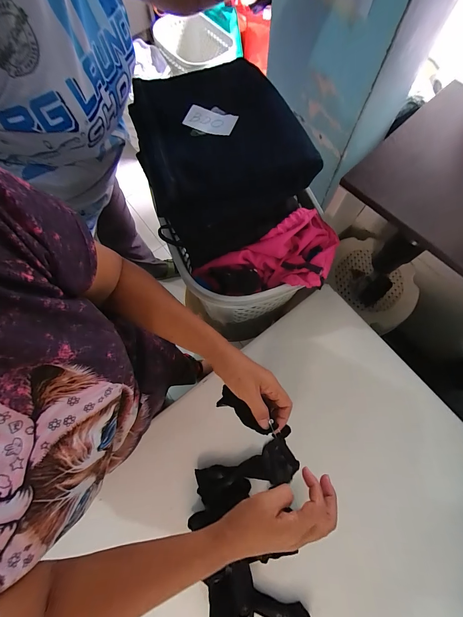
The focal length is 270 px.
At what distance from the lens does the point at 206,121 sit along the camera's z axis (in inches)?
16.23

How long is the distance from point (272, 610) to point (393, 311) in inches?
29.27

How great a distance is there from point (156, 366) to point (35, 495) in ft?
0.89

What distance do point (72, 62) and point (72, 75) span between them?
12 millimetres

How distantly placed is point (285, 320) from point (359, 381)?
7.88 inches

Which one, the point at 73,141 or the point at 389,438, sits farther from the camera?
the point at 389,438

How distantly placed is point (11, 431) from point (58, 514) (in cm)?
9.9

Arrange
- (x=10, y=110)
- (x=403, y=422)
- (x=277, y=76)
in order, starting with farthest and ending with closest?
(x=277, y=76), (x=403, y=422), (x=10, y=110)

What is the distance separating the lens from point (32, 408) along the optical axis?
235 mm

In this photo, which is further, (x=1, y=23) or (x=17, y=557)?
(x=1, y=23)

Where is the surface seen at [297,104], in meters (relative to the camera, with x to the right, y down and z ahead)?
(0.164, -0.504, 0.676)

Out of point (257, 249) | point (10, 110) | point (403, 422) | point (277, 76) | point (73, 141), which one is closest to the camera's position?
point (10, 110)

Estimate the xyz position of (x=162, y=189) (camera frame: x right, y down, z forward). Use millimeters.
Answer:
(-98, -171, 392)

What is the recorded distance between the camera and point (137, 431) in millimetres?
438

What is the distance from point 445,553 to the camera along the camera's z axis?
20.48 inches

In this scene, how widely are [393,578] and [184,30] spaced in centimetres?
216.4

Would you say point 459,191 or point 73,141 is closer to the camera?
point 73,141

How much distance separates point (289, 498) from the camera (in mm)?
297

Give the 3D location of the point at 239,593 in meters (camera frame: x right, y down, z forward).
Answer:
(0.014, 0.477, 0.457)

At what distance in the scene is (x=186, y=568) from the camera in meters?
0.28

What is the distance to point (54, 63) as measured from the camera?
1.035ft

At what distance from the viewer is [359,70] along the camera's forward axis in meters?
0.51

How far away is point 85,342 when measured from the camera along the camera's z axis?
26.0 centimetres
